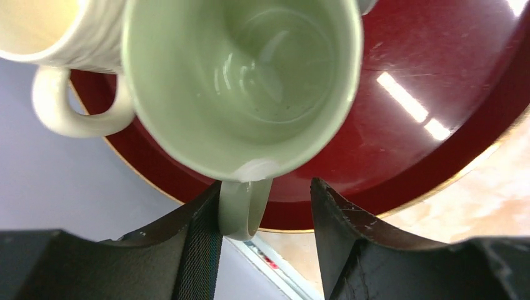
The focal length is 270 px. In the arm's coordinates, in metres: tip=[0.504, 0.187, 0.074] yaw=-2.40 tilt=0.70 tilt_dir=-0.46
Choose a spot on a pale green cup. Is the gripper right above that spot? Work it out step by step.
Pale green cup: at (242, 67)
Going straight down, the gripper lands at: (269, 185)
Offset right in the image ≈ -0.024 m
Offset up in the image ≈ 0.064 m
Image right, in the arm's axes = (cos(yaw), sin(yaw)) = (cos(-2.40), sin(-2.40)) = (-0.737, -0.675)
Image up, in the arm's axes = (-sin(yaw), cos(yaw)) = (0.675, -0.737)
Move = offset right × image right + offset up × image up = -0.024 × (-0.737, -0.675) + 0.064 × (0.675, -0.737) = (0.061, -0.031) m
Target = tip + move = (0.504, 0.187) + (0.061, -0.031) = (0.565, 0.156) m
Length of the move = √(0.061² + (-0.031)²) = 0.068 m
Lined up (within 0.02 m)? 0.068 ≥ 0.02, so no
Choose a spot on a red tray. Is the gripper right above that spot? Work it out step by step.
Red tray: at (442, 97)
Going straight down, the gripper lands at: (269, 185)
Offset right in the image ≈ 0.091 m
Offset up in the image ≈ 0.048 m
Image right, in the arm's axes = (cos(yaw), sin(yaw)) = (cos(-2.40), sin(-2.40)) = (-0.737, -0.675)
Image up, in the arm's axes = (-sin(yaw), cos(yaw)) = (0.675, -0.737)
Move = offset right × image right + offset up × image up = 0.091 × (-0.737, -0.675) + 0.048 × (0.675, -0.737) = (-0.035, -0.097) m
Target = tip + move = (0.504, 0.187) + (-0.035, -0.097) = (0.469, 0.090) m
Length of the move = √((-0.035)² + (-0.097)²) = 0.103 m
Lined up (within 0.02 m)? 0.103 ≥ 0.02, so no
